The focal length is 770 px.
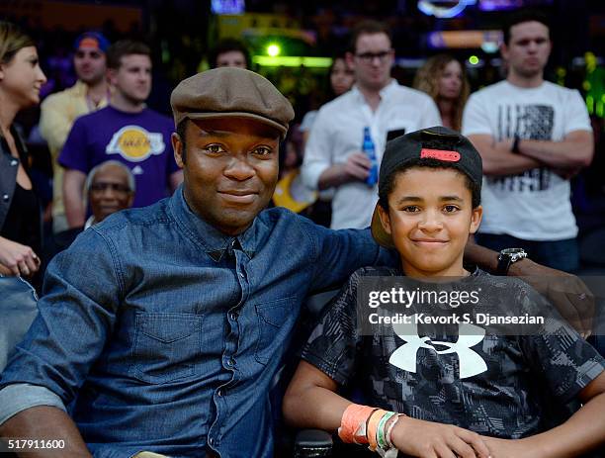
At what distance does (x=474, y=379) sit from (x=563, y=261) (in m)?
2.07

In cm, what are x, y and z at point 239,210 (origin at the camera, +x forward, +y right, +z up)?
(215, -17, 5)

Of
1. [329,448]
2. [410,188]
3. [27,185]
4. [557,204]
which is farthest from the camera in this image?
[557,204]

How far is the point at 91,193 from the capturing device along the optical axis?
4.02m

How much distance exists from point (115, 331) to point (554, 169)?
2.61 meters

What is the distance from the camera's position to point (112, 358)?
6.89ft

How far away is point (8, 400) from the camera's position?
1.90 meters

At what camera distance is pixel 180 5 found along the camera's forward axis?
11555 mm

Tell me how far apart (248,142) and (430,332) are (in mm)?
740

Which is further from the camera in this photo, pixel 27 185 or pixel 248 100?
pixel 27 185

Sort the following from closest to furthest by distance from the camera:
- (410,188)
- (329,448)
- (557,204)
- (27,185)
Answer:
(329,448), (410,188), (27,185), (557,204)

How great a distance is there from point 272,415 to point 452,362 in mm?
583

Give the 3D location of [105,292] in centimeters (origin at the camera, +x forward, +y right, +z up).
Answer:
(203, -52, -17)

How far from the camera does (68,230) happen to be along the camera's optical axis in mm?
3957

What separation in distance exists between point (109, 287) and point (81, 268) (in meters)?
0.09

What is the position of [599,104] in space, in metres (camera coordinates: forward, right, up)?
(13.03, 5.00, 2.10)

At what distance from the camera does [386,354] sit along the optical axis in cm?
220

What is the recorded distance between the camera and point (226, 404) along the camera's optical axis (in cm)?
212

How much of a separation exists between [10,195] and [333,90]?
11.0 feet

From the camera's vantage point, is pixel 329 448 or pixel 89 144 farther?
pixel 89 144

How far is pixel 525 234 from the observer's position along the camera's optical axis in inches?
155

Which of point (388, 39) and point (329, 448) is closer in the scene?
point (329, 448)

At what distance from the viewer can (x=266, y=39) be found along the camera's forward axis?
12.8 metres
